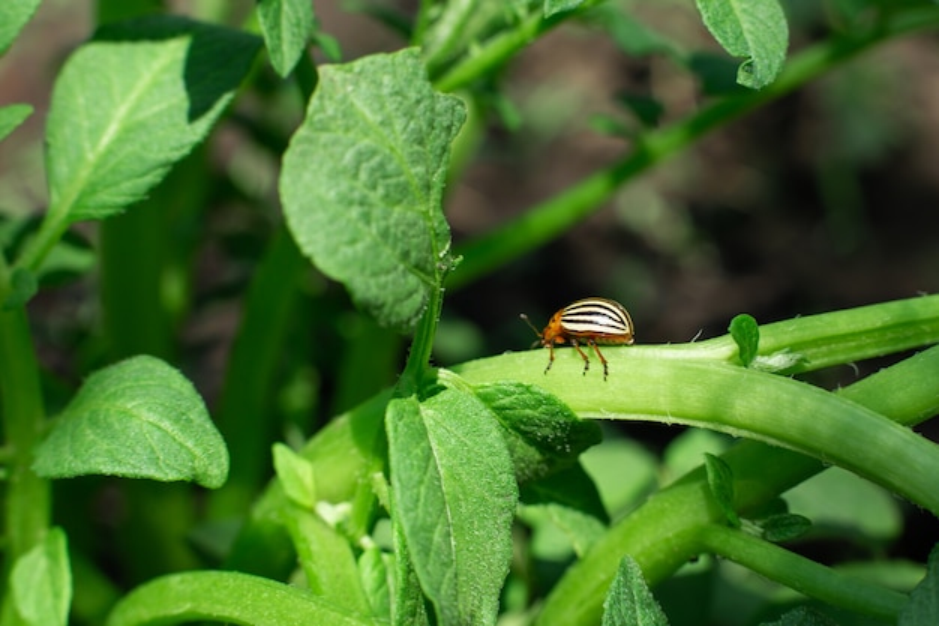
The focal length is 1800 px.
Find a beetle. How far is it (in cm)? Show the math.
Location: (587, 329)
Opposite edges: (537, 335), (632, 322)
Size in pixels = sqrt((632 - 537)^2 + (335 - 322)^2) = 96 px
Physical size: about 1.1 cm
Depth = focal length * physical size / size in pixels = 1800 * 1.1 / 96 = 20.6 cm
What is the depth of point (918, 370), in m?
0.190
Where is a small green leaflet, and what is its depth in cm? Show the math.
Location: (374, 182)
Opposite edges: (371, 56), (380, 323)
Size in pixels = sqrt((380 - 371)^2 + (323 - 56)^2) = 267 px
Physical size: about 2.6 cm
Depth = focal length * physical size / size in pixels = 1800 * 2.6 / 267 = 17.5 cm
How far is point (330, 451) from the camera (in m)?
0.209
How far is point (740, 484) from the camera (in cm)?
19.7
